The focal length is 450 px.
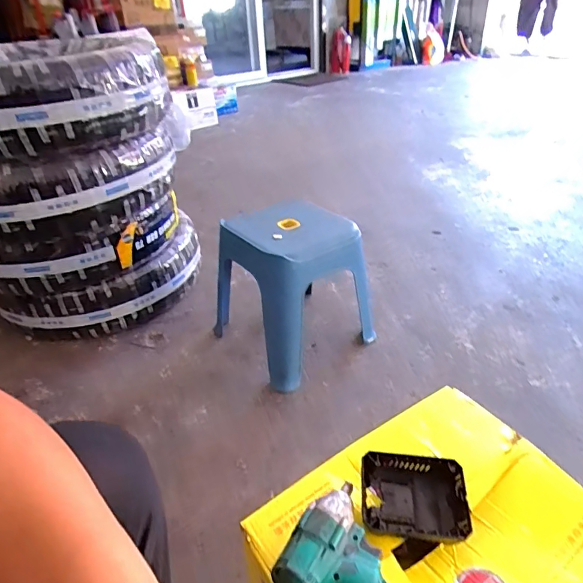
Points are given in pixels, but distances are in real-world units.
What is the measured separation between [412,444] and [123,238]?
82.3 cm

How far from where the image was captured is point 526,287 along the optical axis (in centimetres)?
130.2

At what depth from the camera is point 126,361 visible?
3.753ft

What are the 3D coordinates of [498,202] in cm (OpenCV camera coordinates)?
(82.8, -35.7, 179.7)

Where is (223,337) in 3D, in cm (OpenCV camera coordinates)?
(-17.8, 12.2, 117.2)

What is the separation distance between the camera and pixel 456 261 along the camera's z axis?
1.45 metres

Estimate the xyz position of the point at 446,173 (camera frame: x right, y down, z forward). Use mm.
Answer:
(725, -554, 2095)

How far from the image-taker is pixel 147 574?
0.22m

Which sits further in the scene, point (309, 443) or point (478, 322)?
point (478, 322)

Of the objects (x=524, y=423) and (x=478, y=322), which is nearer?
(x=524, y=423)

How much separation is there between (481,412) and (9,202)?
0.97 meters

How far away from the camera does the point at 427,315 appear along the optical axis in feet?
3.98

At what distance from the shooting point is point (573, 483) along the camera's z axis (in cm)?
57.6

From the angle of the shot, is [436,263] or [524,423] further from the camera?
[436,263]

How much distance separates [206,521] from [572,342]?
37.36 inches

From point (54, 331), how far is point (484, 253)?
131.8cm

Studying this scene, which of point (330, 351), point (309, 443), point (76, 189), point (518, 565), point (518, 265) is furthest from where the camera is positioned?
point (518, 265)

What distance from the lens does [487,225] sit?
5.360 ft

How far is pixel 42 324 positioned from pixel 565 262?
1.54m

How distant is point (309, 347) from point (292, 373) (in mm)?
155

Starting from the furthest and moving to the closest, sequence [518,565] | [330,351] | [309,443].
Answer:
1. [330,351]
2. [309,443]
3. [518,565]

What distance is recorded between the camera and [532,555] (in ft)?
1.74

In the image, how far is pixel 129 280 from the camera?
115.5 centimetres
